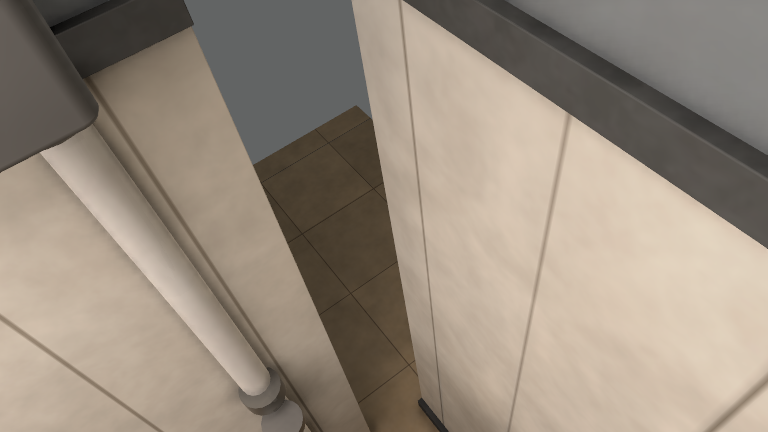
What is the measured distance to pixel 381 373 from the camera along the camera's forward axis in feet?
7.621

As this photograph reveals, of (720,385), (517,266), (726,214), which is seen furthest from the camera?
(517,266)

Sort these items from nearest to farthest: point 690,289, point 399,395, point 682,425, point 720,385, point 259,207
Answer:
point 690,289
point 720,385
point 682,425
point 259,207
point 399,395

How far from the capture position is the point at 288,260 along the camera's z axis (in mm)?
1159

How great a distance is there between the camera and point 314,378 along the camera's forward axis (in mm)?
1556

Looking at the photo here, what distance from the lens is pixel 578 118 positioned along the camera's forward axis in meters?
0.544

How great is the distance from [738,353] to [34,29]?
0.630 m

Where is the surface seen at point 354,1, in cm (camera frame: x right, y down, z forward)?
(-4.3, -31.2, 84.6)

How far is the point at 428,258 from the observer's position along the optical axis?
1.212 meters

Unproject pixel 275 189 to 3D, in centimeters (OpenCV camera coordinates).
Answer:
(-55.3, -13.5, 296.9)

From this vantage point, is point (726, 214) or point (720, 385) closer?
point (726, 214)

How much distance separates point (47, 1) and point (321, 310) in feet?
6.596

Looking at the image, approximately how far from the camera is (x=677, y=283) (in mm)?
587

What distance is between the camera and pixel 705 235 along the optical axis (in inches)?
20.41

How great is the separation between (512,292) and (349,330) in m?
1.588

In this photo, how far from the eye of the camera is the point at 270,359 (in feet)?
4.451

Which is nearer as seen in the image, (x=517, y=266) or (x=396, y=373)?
(x=517, y=266)

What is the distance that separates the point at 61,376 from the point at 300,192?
6.559 ft

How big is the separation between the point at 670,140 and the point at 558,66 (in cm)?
12.1

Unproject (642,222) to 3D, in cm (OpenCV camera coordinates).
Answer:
(25.8, 0.6, 58.0)

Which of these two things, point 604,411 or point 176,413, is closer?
point 604,411

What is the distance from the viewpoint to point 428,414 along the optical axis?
2157 millimetres

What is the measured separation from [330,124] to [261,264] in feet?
7.138
